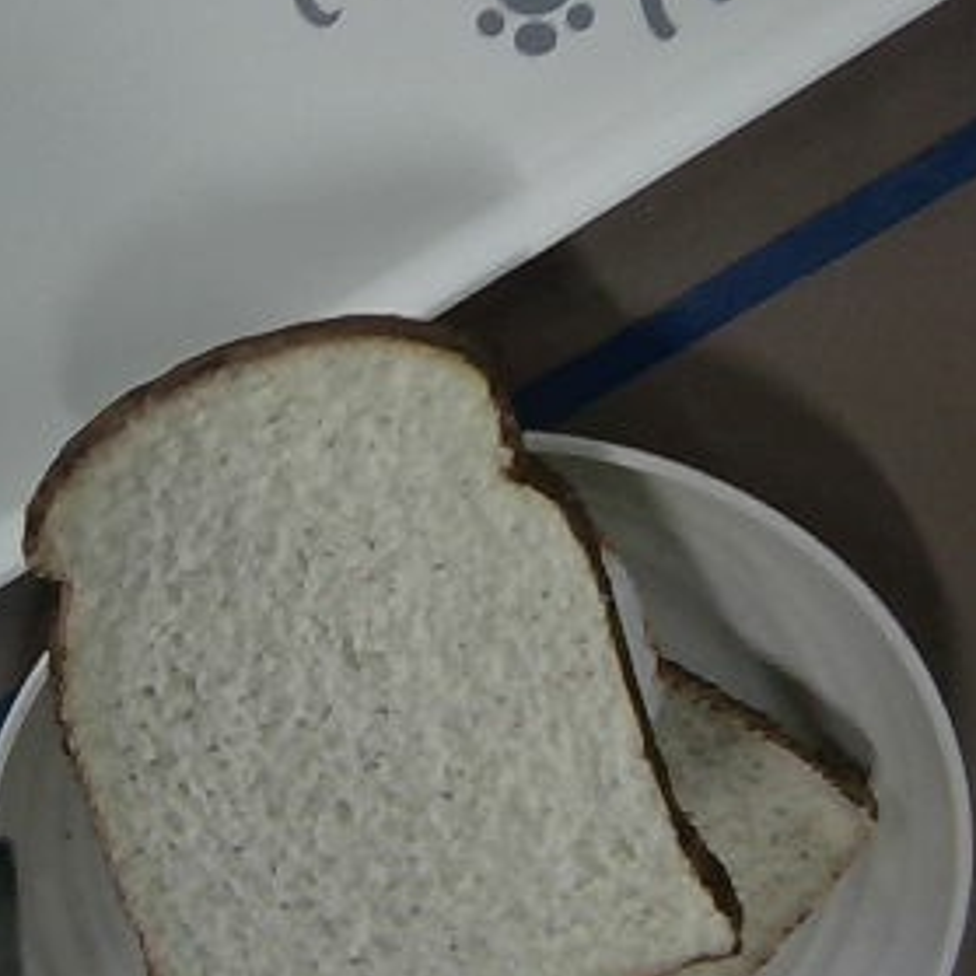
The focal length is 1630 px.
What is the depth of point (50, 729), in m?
0.320
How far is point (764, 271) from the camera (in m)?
0.316
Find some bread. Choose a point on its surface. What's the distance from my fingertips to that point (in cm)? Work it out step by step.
Where the fingertips would meet: pixel (501, 865), depth ≈ 16.0 cm
Bread: pixel (362, 750), depth ≈ 29.1 cm
Forward = object depth - fingertip depth = 29.1 - 16.0 = 13.1 cm
Right of the fingertips ≈ -1.5 cm
Down from the fingertips ≈ 2.6 cm
Straight-line distance = √(forward² + right² + down²) = √(13.1² + (-1.5)² + 2.6²) = 13.4 cm
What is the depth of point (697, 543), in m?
0.323
